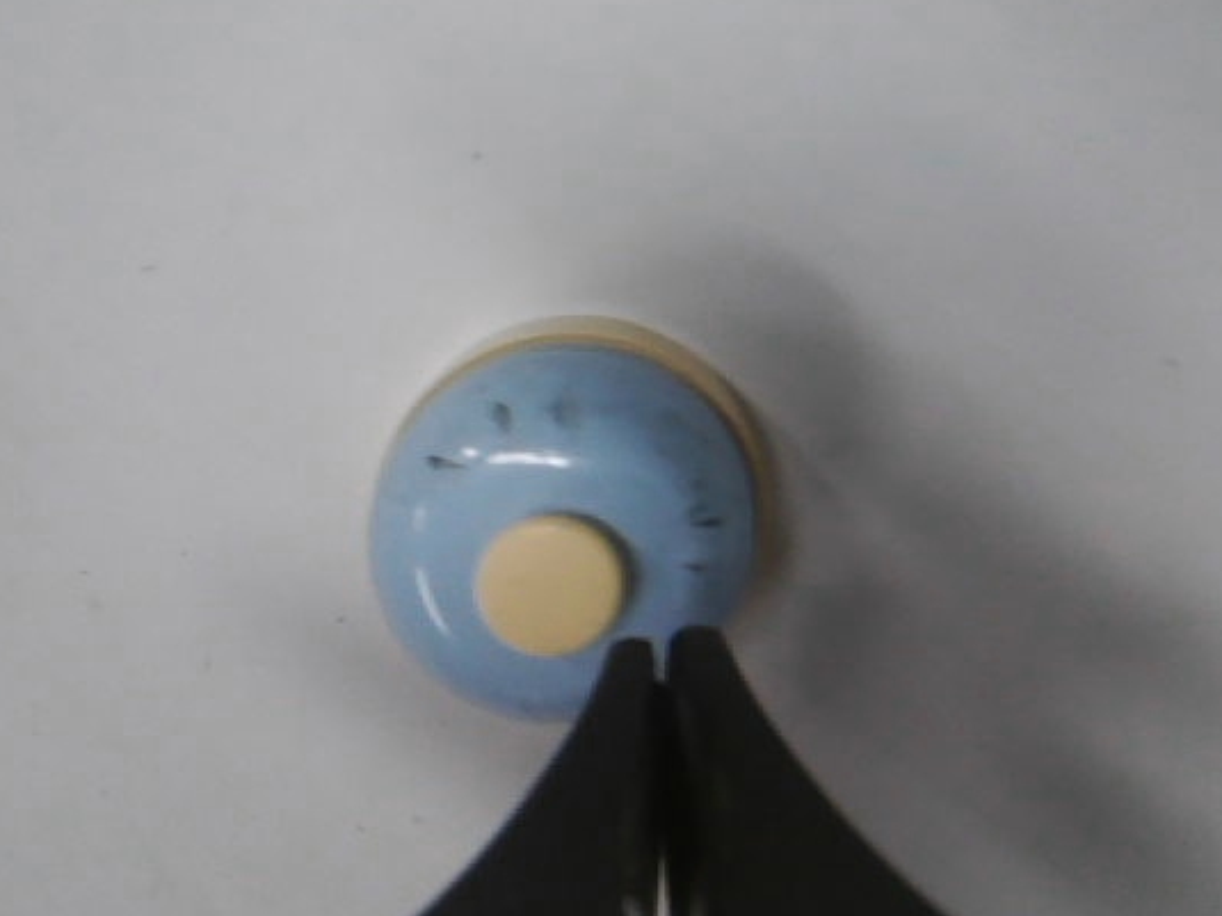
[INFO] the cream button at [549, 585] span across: 2.0 centimeters.
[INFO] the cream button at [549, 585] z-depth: 14.8 centimeters.
